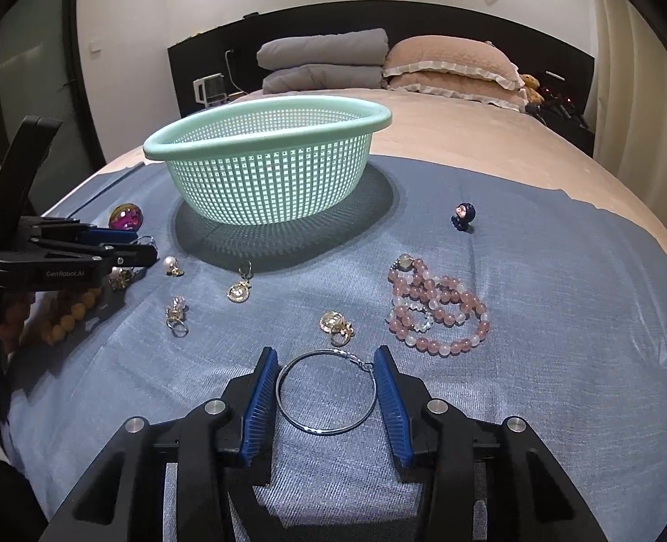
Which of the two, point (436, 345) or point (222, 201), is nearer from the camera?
point (436, 345)

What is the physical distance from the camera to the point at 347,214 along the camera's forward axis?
213mm

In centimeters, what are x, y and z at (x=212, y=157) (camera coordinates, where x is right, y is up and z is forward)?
(-7.0, 6.7, 14.3)

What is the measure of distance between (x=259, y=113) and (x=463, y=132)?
357 mm

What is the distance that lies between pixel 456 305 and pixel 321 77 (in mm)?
1317

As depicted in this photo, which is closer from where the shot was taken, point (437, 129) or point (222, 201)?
point (222, 201)

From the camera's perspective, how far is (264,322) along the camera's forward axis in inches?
5.71

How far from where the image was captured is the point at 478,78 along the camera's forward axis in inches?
35.71

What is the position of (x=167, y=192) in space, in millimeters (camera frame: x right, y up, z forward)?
(-193, 95, 277)

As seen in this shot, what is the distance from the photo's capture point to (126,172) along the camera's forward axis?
1.302 feet

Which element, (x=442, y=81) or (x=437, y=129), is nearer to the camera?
(x=437, y=129)

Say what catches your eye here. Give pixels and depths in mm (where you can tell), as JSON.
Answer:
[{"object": "gold charm", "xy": [239, 291], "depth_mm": 162}, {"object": "small blue figurine", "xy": [463, 214], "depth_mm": 186}, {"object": "pink bead bracelet", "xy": [436, 310]}, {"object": "crystal earring", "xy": [177, 313], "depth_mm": 144}, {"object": "mint green basket", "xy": [255, 140], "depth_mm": 129}, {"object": "gold earring", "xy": [336, 324], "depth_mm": 142}]

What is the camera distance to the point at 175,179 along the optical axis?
173 millimetres

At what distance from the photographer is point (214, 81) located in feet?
4.382

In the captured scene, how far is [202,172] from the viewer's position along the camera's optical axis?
153 mm

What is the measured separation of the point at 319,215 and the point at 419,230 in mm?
77

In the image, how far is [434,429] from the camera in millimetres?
65

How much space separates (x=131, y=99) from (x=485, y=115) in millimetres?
2101
